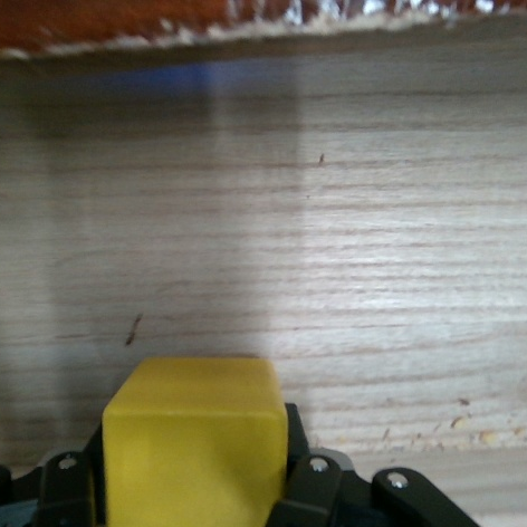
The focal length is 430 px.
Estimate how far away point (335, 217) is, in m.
0.168
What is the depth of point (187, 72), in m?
0.161
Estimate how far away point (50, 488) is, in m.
0.105
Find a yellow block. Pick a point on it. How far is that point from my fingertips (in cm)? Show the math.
Where the fingertips would meet: pixel (207, 427), depth ≈ 16.4 cm
Yellow block: pixel (197, 427), depth ≈ 11.4 cm
Forward = object depth − fingertip depth = 11.4 − 16.4 = -5.0 cm
Right of the fingertips ≈ 0.0 cm
Down from the fingertips ≈ -1.8 cm
Distance = √(forward² + right² + down²) = √((-5.0)² + 0.0² + (-1.8)²) = 5.3 cm
